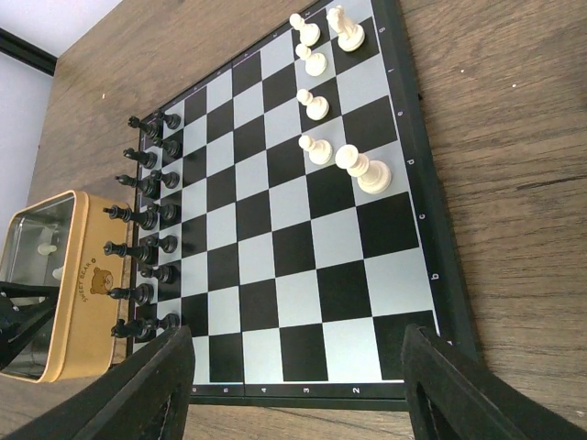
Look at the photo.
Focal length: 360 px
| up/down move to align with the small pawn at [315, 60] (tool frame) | 3 in up |
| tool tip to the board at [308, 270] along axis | 5 in |
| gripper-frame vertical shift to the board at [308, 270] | 2 in down |
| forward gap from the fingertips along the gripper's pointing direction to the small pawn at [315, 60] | 8 in |
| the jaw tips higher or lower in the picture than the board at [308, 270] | lower |
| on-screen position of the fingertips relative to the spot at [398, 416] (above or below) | above |
